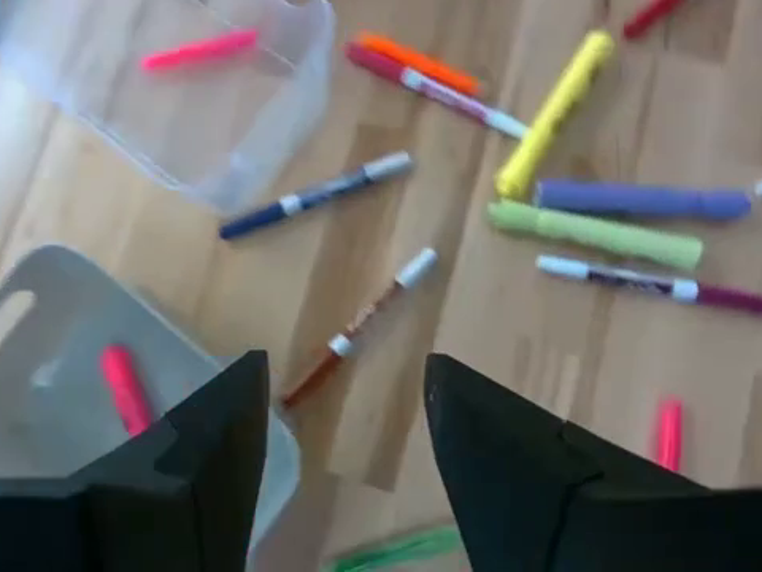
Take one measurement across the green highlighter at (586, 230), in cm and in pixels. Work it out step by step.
Physical span ≈ 12.4 cm
Edges: (487, 208), (700, 255)
Span in the image = √((700 − 487)² + (255 − 208)²) = 218 px
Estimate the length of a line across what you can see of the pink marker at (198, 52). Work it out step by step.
Physical span ≈ 8.5 cm
Edges: (144, 67), (256, 37)
Span in the image = √((256 − 144)² + (67 − 37)²) = 116 px
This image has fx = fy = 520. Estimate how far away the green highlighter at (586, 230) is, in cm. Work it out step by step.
Depth = focal length × physical span / span in the image = 520 × 12.4 / 218 = 29.6 cm
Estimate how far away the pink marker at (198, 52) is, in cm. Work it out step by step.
Depth = focal length × physical span / span in the image = 520 × 8.5 / 116 = 38.1 cm
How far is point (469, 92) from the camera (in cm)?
34.3
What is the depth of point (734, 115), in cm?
32.3
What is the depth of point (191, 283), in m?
0.352
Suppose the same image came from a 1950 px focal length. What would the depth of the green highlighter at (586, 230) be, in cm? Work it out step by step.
Depth = focal length × physical span / span in the image = 1950 × 12.4 / 218 = 110.9 cm
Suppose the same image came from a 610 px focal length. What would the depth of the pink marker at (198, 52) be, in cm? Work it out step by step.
Depth = focal length × physical span / span in the image = 610 × 8.5 / 116 = 44.7 cm
